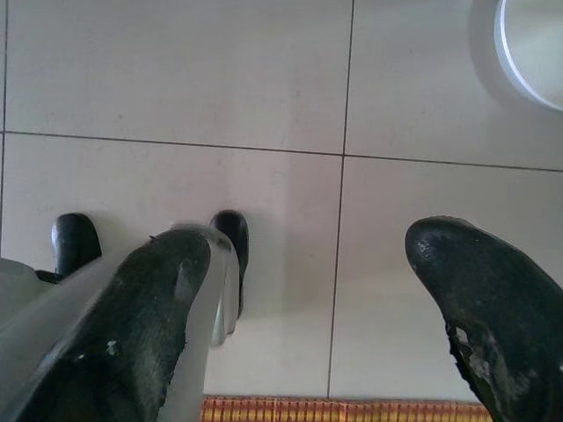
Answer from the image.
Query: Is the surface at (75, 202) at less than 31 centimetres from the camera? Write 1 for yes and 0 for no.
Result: 0
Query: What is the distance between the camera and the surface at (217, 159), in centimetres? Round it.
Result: 61 centimetres
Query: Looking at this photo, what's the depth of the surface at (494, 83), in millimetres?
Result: 635 millimetres
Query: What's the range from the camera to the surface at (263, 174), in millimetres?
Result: 622 millimetres
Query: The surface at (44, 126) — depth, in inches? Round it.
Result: 23 inches
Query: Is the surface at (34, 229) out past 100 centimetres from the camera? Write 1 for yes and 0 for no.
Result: 0
